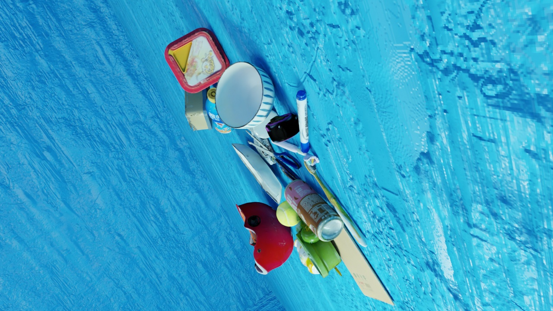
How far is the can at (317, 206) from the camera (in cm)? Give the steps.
Endpoints: (290, 183), (337, 236)
True size ≈ 14.1 cm
Size in pixels = √((337 − 290)² + (236 − 183)²) = 71 px
Focal length ≈ 400 px
Distance = focal length × true size / size in pixels = 400 × 14.1 / 71 = 79.4 cm
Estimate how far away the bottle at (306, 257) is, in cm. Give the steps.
Endpoints: (295, 240), (316, 274)
True size ≈ 10.6 cm
Size in pixels = √((316 − 295)² + (274 − 240)²) = 40 px
Distance = focal length × true size / size in pixels = 400 × 10.6 / 40 = 106.0 cm
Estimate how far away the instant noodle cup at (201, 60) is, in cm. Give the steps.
Endpoints: (183, 35), (211, 84)
True size ≈ 12.6 cm
Size in pixels = √((211 − 183)² + (84 − 35)²) = 56 px
Distance = focal length × true size / size in pixels = 400 × 12.6 / 56 = 90.0 cm
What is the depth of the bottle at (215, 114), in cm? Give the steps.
Endpoints: (209, 88), (227, 133)
True size ≈ 12.0 cm
Size in pixels = √((227 − 209)² + (133 − 88)²) = 48 px
Distance = focal length × true size / size in pixels = 400 × 12.0 / 48 = 100.0 cm
